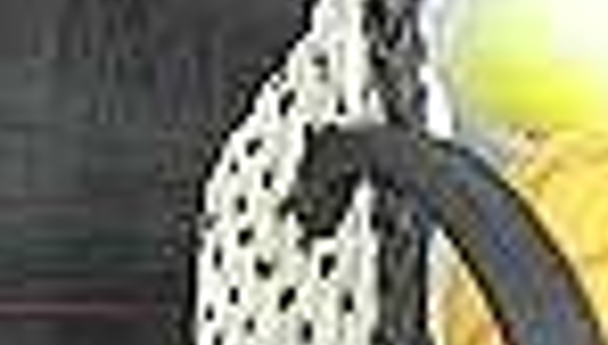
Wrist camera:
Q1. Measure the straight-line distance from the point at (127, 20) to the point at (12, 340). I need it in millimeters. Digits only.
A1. 346

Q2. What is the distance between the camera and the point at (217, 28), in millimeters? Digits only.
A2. 876

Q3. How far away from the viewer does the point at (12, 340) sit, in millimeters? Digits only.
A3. 741

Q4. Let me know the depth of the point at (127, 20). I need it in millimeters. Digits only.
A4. 843

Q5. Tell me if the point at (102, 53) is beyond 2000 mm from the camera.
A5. no

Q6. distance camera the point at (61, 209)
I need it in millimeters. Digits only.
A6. 779

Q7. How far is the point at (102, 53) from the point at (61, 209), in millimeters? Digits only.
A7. 170

